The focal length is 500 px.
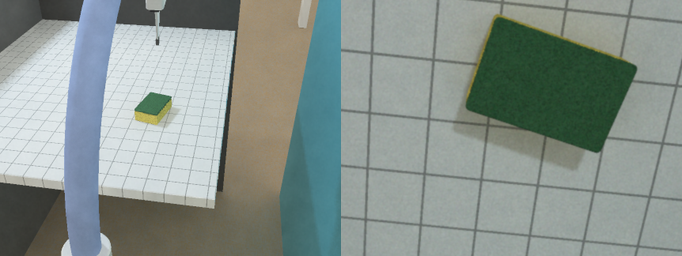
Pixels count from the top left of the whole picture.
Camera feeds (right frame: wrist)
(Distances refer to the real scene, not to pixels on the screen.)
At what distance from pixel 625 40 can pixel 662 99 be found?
0.056 metres

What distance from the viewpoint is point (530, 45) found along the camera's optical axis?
13.65 inches

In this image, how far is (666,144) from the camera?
0.413 metres

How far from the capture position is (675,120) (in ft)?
1.337

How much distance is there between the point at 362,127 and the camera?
39.3cm

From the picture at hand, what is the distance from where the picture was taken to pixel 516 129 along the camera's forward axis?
40.1 cm

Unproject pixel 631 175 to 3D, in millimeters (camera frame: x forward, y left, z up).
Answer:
(419, -99, -40)

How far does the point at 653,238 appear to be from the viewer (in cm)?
43.7

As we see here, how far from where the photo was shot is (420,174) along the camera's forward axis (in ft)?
1.335

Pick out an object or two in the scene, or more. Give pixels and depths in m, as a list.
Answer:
- sponge [548, 84]: 0.355 m

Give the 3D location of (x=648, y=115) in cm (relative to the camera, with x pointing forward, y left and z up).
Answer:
(40.5, -10.8, 1.0)

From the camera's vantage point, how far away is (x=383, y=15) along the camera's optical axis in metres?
0.370
